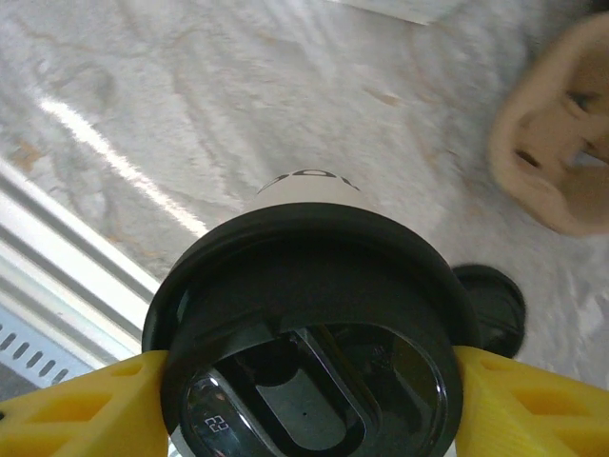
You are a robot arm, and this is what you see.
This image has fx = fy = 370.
Which of the two, the crinkled grey table cover seen at (239, 106) or the black plastic lid seen at (309, 353), is further from the camera? the crinkled grey table cover
Which is at a greater distance from the camera, the spot at pixel (147, 343) or the spot at pixel (481, 66)? the spot at pixel (481, 66)
is the tan moulded-pulp cup carrier seen at (557, 143) behind the white paper coffee cup seen at (304, 186) depth-wise yes
What is the Euclidean distance between the tan moulded-pulp cup carrier seen at (557, 143) and the black plastic lid seen at (309, 353)? 241 mm
What's the depth of the spot at pixel (464, 50) in this frame? 234 mm
If I'm looking through this camera, how far away is the spot at pixel (134, 14)? 219 mm
Assess if the spot at pixel (500, 384) is at a larger distance from the camera than the spot at pixel (481, 277). no
How far into the scene is the spot at pixel (379, 269), counting from the camera? 81 mm
